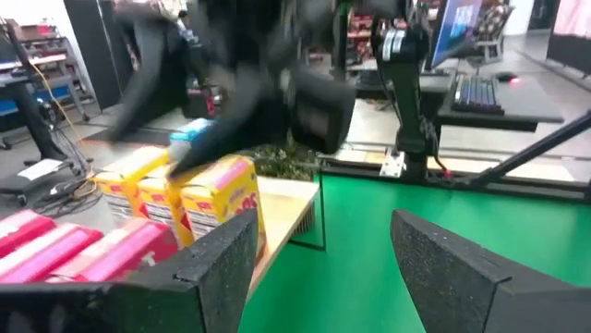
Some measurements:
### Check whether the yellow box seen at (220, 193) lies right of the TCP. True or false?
false

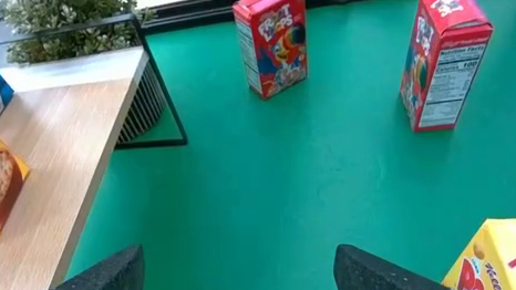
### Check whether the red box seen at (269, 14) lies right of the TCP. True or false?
true

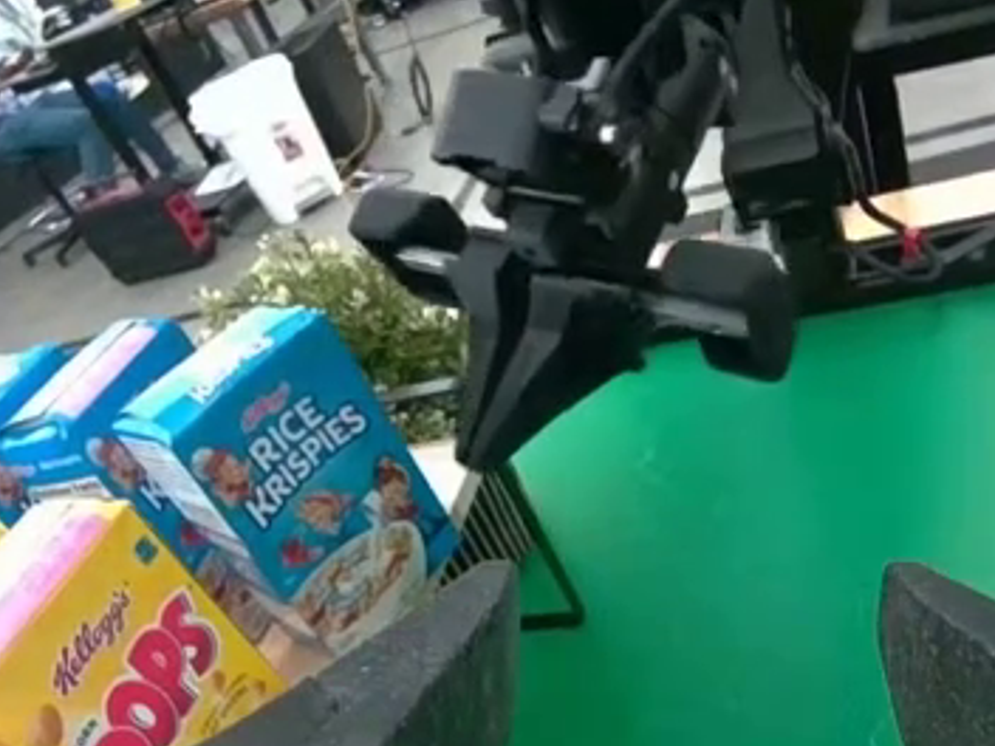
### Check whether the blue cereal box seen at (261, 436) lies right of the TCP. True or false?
false

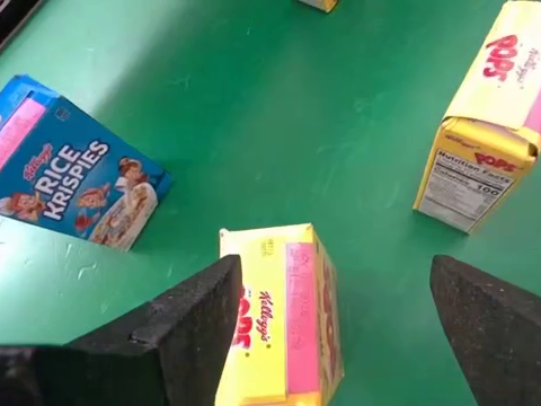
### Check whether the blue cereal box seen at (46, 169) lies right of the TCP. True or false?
false

